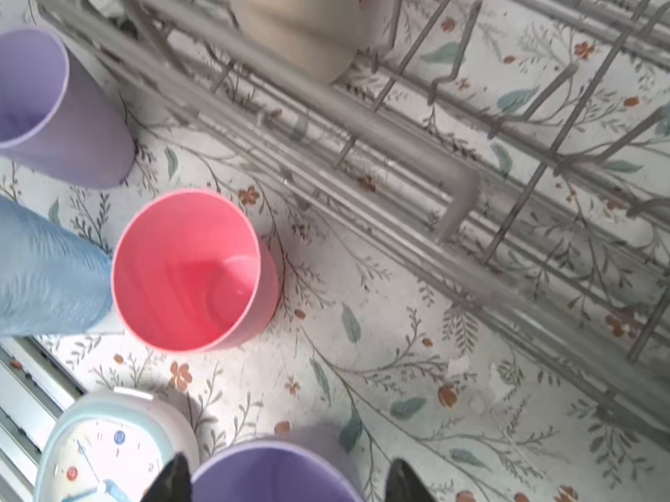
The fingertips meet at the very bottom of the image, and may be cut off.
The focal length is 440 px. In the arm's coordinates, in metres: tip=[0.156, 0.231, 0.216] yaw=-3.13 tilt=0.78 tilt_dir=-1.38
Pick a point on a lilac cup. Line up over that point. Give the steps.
Lilac cup: at (38, 92)
Where the gripper would land: (338, 410)
Error right in the image ≈ -0.193 m
Error up in the image ≈ 0.198 m
Image right, in the arm's axes = (cos(yaw), sin(yaw)) = (cos(-3.13), sin(-3.13)) = (-1.000, -0.012)
Image up, in the arm's axes = (-sin(yaw), cos(yaw)) = (0.012, -1.000)
Move = error right × image right + error up × image up = -0.193 × (-1.000, -0.012) + 0.198 × (0.012, -1.000) = (0.195, -0.196) m
New position = tip + move = (0.156, 0.231) + (0.195, -0.196) = (0.351, 0.035) m
Distance to move = √(0.195² + (-0.196)²) = 0.276 m
Lined up before the move (within 0.02 m)? 0.276 ≥ 0.02, so no
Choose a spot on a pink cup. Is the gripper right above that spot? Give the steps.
Pink cup: at (195, 282)
Where the gripper would land: (338, 410)
Error right in the image ≈ -0.096 m
Error up in the image ≈ 0.081 m
Image right, in the arm's axes = (cos(yaw), sin(yaw)) = (cos(-3.13), sin(-3.13)) = (-1.000, -0.012)
Image up, in the arm's axes = (-sin(yaw), cos(yaw)) = (0.012, -1.000)
Move = error right × image right + error up × image up = -0.096 × (-1.000, -0.012) + 0.081 × (0.012, -1.000) = (0.097, -0.080) m
New position = tip + move = (0.156, 0.231) + (0.097, -0.080) = (0.253, 0.151) m
Distance to move = √(0.097² + (-0.080)²) = 0.126 m
Lined up (within 0.02 m)? 0.126 ≥ 0.02, so no
